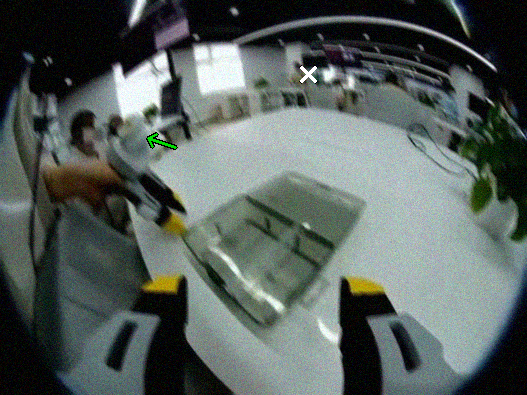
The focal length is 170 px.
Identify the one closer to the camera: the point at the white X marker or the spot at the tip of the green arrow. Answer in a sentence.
The spot at the tip of the green arrow is closer to the camera.
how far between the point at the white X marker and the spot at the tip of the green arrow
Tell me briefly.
4119 mm
